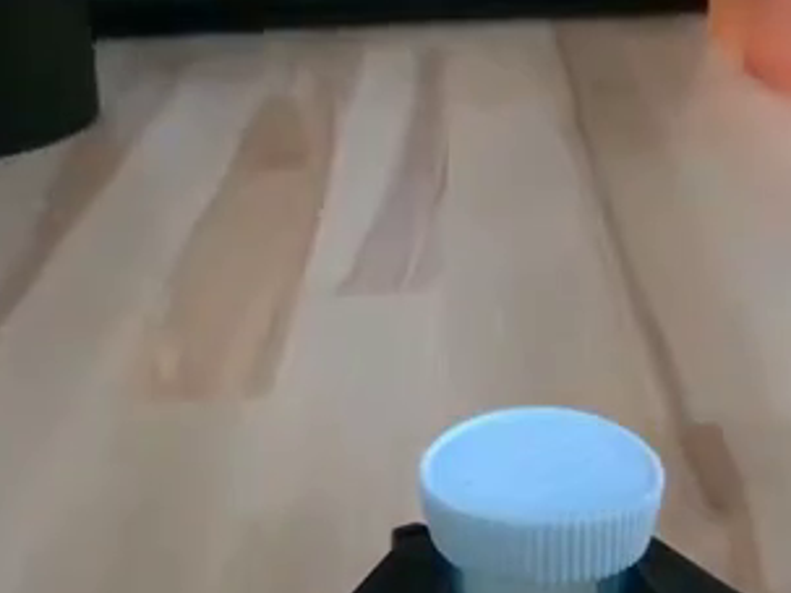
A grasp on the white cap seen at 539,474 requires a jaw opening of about 1 inch.
